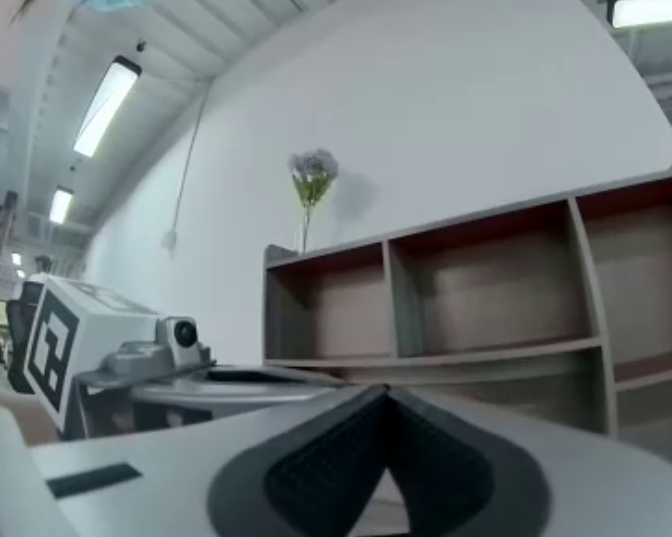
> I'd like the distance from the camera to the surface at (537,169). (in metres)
0.461 metres
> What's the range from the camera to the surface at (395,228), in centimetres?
64.9 centimetres
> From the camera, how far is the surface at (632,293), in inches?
12.2 inches
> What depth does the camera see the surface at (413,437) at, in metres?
0.091 metres
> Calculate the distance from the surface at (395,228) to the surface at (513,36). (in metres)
0.655 metres
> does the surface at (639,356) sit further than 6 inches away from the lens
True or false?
true
